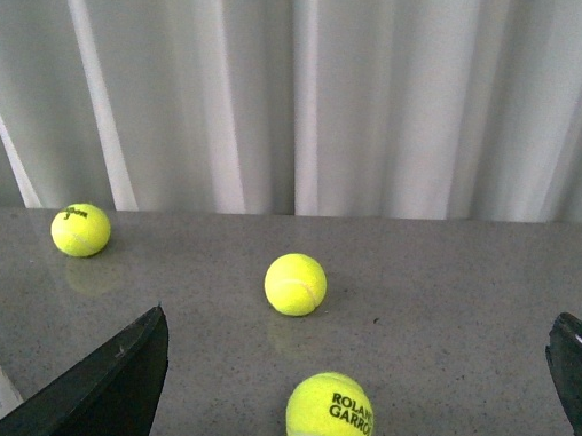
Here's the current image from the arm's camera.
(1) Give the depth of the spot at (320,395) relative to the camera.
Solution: ~33.7 cm
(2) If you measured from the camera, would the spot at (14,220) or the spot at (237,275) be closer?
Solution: the spot at (237,275)
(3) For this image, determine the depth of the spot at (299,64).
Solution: ~58.9 cm
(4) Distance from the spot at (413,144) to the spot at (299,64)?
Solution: ~19.4 cm
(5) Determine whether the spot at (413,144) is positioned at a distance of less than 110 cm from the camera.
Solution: yes
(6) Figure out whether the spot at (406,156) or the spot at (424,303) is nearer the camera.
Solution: the spot at (424,303)
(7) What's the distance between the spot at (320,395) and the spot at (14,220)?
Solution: ~58.3 cm
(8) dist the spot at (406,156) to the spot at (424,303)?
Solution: ~23.3 cm
